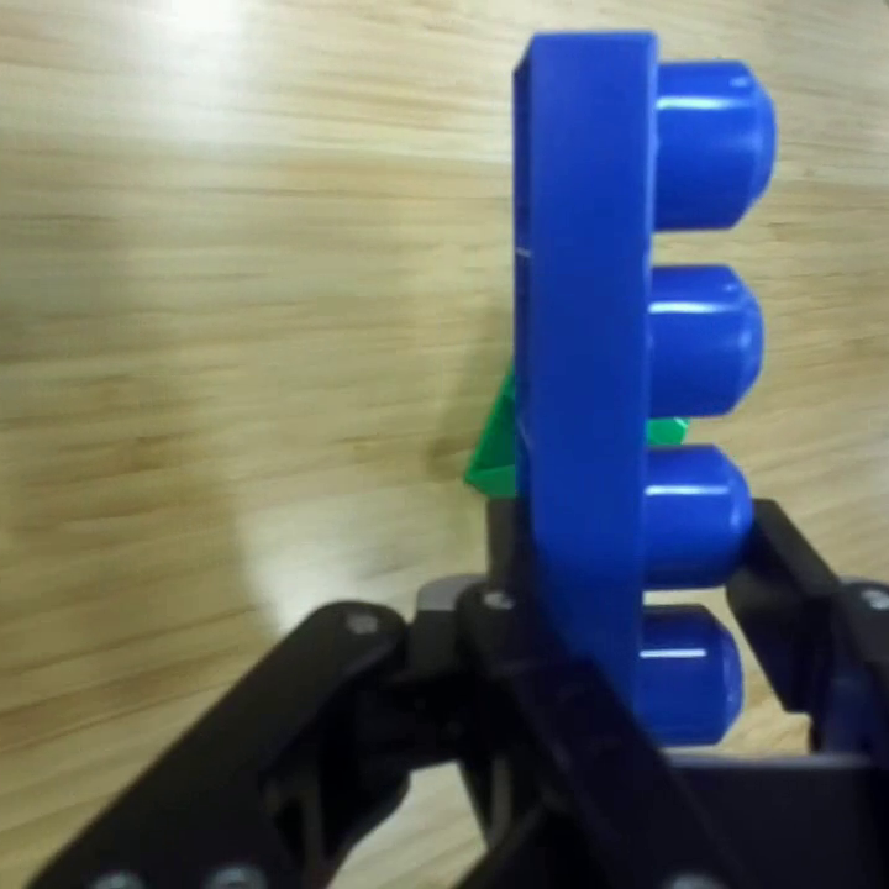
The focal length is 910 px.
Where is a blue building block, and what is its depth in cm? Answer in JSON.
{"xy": [642, 133], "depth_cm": 12.9}
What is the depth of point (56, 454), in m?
0.20
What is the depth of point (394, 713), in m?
0.12
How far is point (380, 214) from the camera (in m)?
0.27
